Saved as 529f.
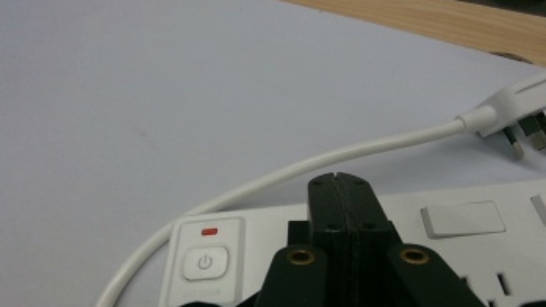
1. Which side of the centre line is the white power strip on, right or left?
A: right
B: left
A
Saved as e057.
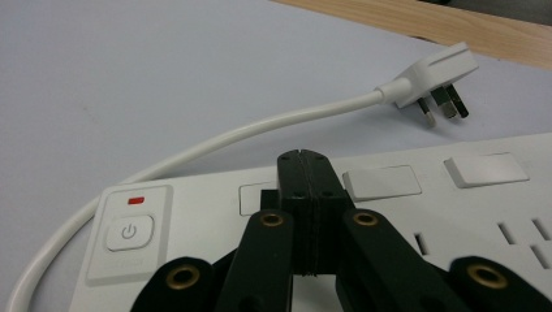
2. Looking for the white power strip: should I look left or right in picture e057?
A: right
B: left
B
